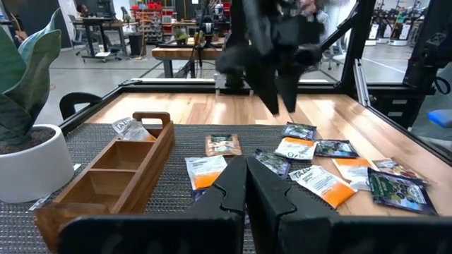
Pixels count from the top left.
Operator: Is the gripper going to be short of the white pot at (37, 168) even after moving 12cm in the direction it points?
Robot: yep
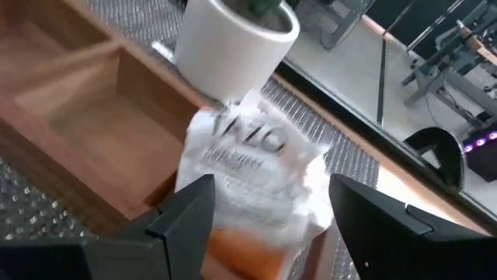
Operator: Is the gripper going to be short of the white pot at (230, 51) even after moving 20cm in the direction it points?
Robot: nope
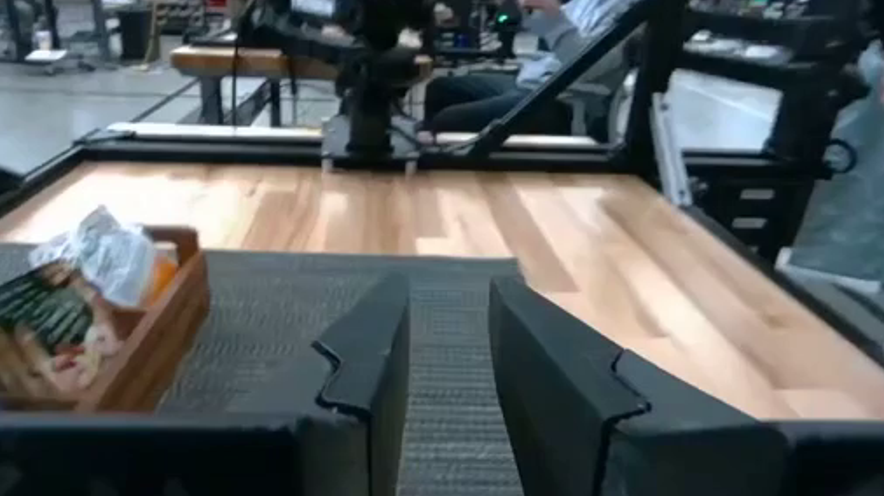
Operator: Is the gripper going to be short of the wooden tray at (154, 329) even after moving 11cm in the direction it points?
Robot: yep
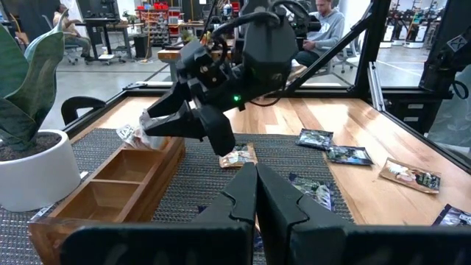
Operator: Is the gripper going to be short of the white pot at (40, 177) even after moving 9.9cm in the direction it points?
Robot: yep
